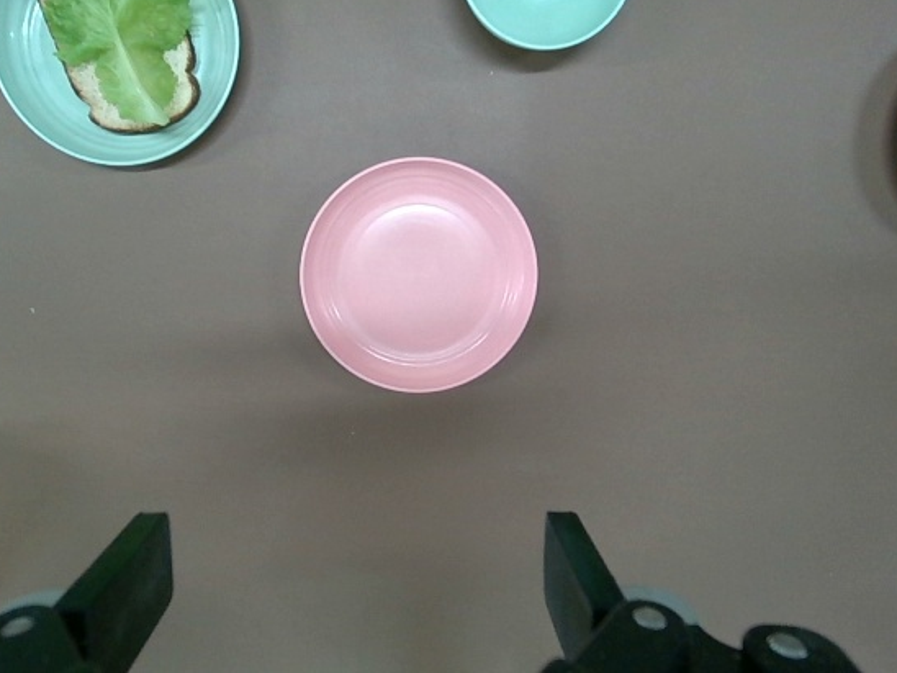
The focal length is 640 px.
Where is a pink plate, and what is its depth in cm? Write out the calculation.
Location: (418, 264)
Endpoints: (300, 275), (536, 275)
Size in pixels = 536 - 300 = 236 px
Actual size ~ 19.8 cm
Depth = focal length * actual size / size in pixels = 640 * 19.8 / 236 = 53.7 cm
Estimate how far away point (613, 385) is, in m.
0.57
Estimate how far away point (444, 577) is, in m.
0.60
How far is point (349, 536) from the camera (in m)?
0.59
